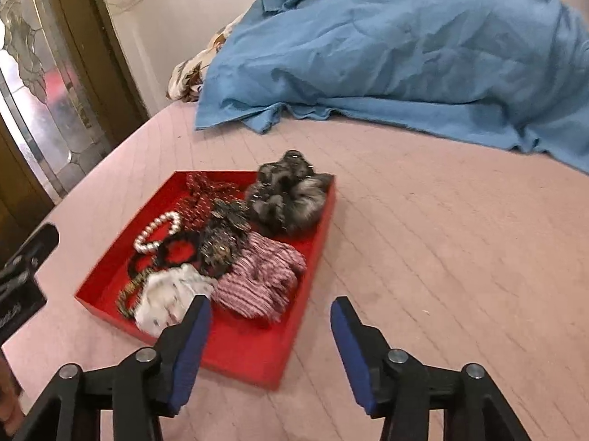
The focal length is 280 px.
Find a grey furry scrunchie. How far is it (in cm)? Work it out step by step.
Position in the image: (289, 198)
Edges: (256, 180), (321, 214)
Size in pixels = sqrt((321 - 256)^2 + (214 - 180)^2) = 73 px
Physical size ≈ 8.0 cm
Distance from the camera = focal length * physical size / size in pixels = 280 * 8.0 / 73 = 30.7 cm
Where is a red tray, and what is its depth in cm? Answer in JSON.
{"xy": [239, 351], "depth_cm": 21.5}
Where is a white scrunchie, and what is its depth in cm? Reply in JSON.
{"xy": [170, 297], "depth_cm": 21.4}
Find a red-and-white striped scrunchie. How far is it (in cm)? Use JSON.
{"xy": [259, 281], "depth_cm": 22.4}
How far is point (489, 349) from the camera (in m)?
0.16
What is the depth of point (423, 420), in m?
0.05
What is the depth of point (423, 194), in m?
0.31
